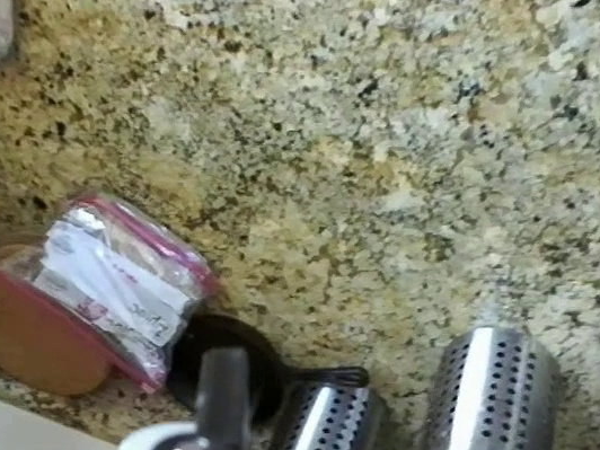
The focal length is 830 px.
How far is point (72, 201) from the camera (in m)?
0.894
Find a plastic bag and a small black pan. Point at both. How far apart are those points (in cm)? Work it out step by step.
Plastic bag: pixel (129, 281), depth ~ 84.5 cm
Small black pan: pixel (214, 332), depth ~ 92.4 cm
Gap across the image ~ 9.7 cm
Depth gap = 92.4 - 84.5 = 7.9 cm
Total distance = sqrt(gap across the image**2 + depth gap**2) = sqrt(9.7**2 + 7.9**2) = 12.5 cm
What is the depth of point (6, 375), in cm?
99.0
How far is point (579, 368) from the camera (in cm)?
82.5
